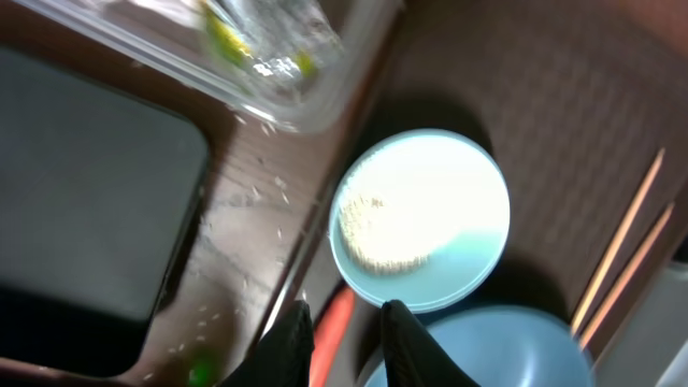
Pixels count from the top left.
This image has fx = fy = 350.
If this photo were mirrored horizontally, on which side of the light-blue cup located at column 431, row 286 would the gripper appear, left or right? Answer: right
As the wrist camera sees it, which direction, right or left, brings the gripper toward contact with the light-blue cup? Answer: right
